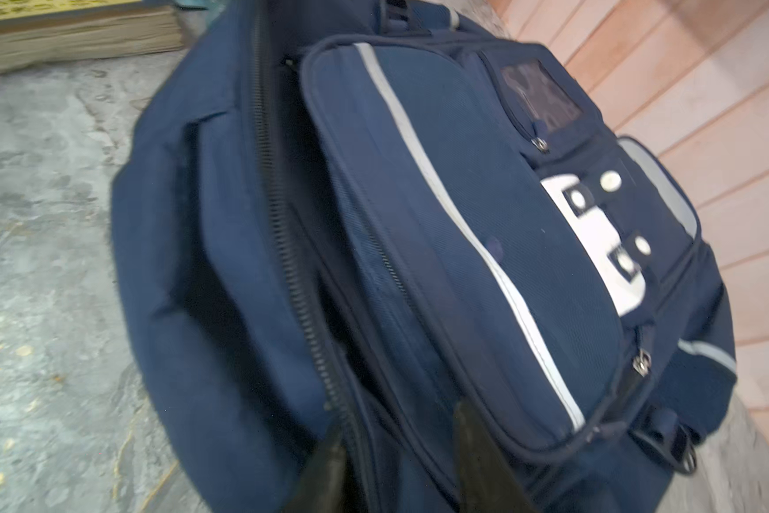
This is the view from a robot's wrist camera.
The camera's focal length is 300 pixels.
Looking at the image, the book at (89, 21) is positioned relative to the bag at (399, 241) in this vertical direction: up.
In the frame, the book at (89, 21) relative to the bag at (399, 241) is on the left.
the book at (89, 21) is the destination; in depth from the camera, the bag at (399, 241) goes farther
